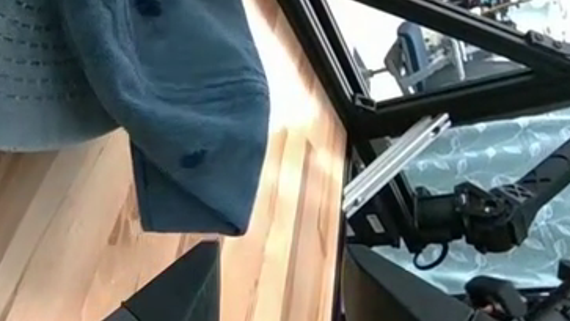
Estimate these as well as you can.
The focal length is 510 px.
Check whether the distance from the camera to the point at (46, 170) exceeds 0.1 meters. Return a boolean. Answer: true
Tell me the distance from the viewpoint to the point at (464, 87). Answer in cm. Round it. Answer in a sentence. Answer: The camera is separated from the point at (464, 87) by 56 centimeters.
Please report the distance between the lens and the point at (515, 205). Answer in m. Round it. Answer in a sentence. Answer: The point at (515, 205) appears at a camera distance of 0.71 meters.
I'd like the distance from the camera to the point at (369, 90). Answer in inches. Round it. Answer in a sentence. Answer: The point at (369, 90) appears at a camera distance of 24 inches.
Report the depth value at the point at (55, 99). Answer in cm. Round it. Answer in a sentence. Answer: The range from the camera to the point at (55, 99) is 15 centimeters.
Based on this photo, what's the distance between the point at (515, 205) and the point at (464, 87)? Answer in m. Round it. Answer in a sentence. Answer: The distance from the point at (515, 205) to the point at (464, 87) is 0.24 meters.
